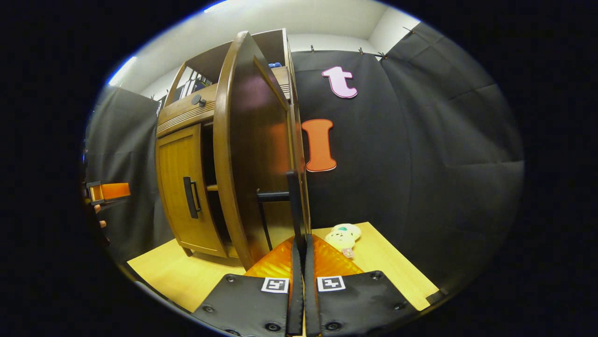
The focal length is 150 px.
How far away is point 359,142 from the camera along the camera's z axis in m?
0.803

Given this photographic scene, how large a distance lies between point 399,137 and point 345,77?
0.563 m

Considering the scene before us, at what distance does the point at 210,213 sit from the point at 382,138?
0.951m

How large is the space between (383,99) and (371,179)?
0.604m

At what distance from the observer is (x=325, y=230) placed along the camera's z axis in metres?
0.832

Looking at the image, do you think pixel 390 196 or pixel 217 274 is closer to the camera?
pixel 217 274

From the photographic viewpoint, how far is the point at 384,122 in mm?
775

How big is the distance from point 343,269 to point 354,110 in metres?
0.921

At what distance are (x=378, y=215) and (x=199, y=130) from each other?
103.0 cm

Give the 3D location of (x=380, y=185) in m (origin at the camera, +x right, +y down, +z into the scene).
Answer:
(0.483, 0.091, 0.802)

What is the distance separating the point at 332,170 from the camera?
32.74 inches

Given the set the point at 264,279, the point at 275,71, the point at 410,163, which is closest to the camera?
the point at 264,279

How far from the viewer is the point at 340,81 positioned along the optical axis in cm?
77.9

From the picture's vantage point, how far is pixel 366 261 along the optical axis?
43.3 centimetres

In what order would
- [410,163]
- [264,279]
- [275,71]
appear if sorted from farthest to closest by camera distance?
[410,163]
[275,71]
[264,279]

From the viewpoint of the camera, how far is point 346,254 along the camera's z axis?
474 mm

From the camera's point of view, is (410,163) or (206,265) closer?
(206,265)

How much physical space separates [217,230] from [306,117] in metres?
0.767

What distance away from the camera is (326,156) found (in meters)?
0.827

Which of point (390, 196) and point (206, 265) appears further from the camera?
point (390, 196)

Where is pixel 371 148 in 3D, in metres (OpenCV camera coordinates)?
(0.418, -0.159, 0.798)

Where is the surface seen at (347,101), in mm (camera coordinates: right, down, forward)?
(290, -491, 789)

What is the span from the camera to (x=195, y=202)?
1.285 feet
